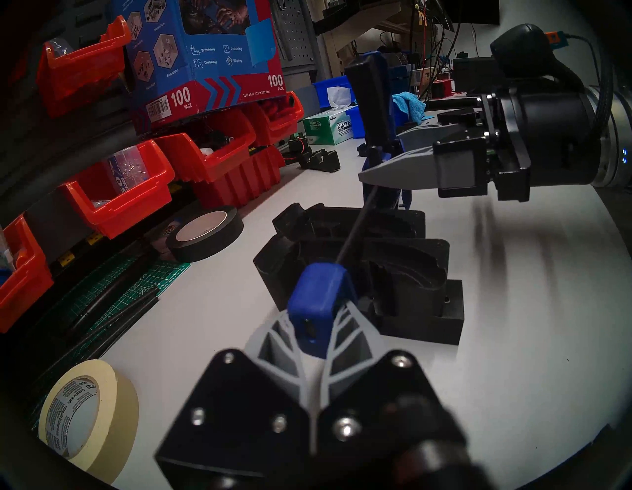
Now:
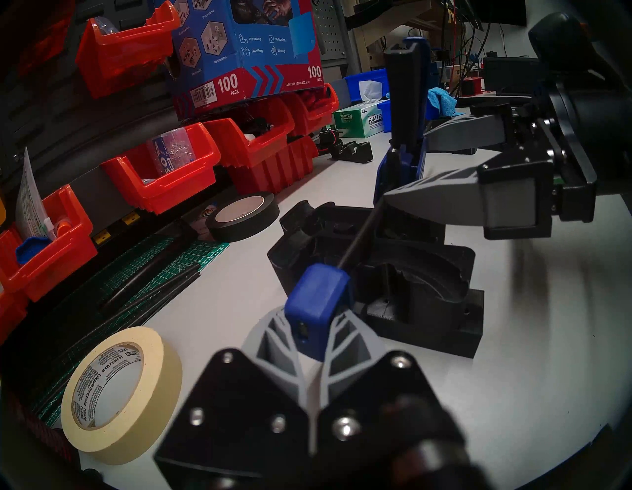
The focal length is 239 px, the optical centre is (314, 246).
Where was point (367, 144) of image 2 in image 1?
[334, 153]
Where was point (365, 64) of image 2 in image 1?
[335, 69]
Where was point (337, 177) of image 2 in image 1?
[304, 187]
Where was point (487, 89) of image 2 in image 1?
[457, 91]
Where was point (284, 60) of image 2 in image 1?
[241, 70]
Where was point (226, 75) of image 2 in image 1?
[178, 89]
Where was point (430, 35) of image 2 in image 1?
[401, 38]
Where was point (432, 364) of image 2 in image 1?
hidden
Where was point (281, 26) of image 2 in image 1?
[237, 35]
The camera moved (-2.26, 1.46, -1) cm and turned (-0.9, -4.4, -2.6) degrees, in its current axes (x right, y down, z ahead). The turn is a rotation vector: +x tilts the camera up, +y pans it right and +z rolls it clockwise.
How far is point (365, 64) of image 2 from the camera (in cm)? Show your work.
Same point in image 1: (335, 69)
Lens distortion: too large to triangulate
Depth ≈ 97.0 cm
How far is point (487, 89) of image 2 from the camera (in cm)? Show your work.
Same point in image 1: (457, 91)
Lens distortion: too large to triangulate
Depth ≈ 79.8 cm
